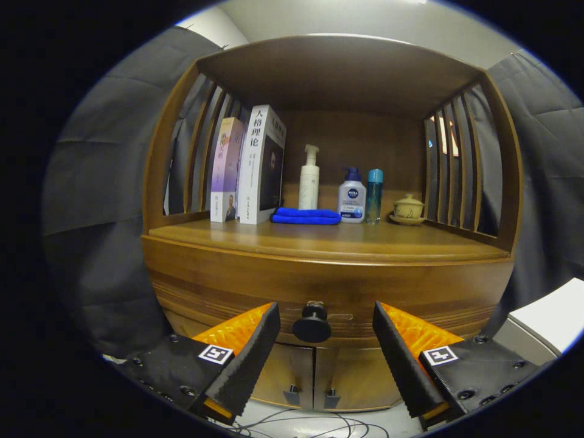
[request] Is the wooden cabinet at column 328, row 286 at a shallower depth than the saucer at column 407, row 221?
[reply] Yes.
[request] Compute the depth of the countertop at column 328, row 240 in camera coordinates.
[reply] ~25.4 centimeters.
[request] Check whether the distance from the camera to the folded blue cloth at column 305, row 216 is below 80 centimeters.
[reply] Yes.
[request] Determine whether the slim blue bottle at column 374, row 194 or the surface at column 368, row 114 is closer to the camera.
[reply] The slim blue bottle at column 374, row 194.
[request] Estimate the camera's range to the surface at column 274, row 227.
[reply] ~33.9 centimeters.
